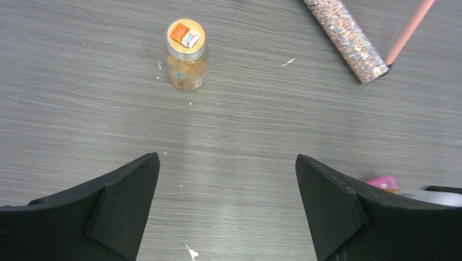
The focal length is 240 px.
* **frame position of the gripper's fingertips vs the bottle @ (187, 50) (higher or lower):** lower
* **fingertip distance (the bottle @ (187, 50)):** 13.2 centimeters
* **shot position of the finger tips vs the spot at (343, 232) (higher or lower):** higher
